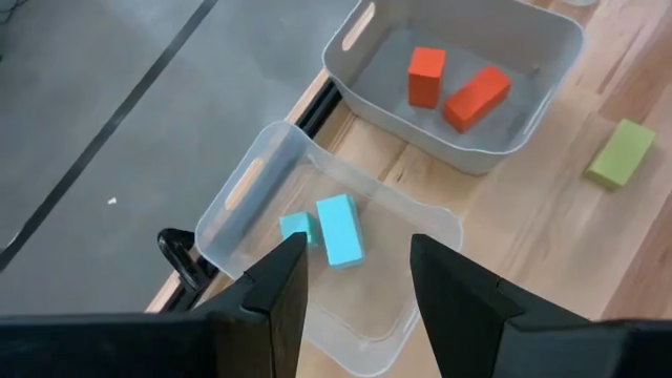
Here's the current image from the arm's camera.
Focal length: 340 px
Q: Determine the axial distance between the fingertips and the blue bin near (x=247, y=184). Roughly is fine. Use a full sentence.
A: Depth-wise, along the approach, the blue bin near (x=247, y=184) lies in front of the fingers by 0.21 m.
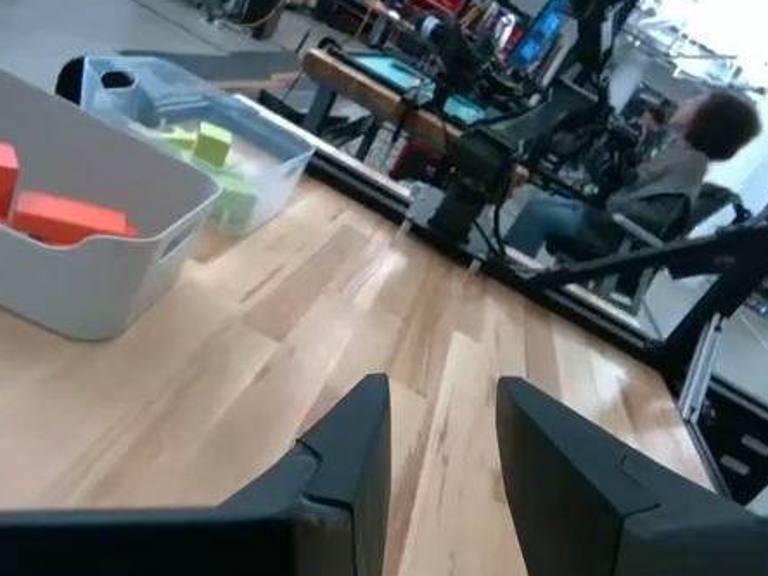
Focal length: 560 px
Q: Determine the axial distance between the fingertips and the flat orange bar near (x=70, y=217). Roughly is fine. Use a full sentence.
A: Depth-wise, along the approach, the flat orange bar near (x=70, y=217) lies in front of the fingers by 0.24 m.
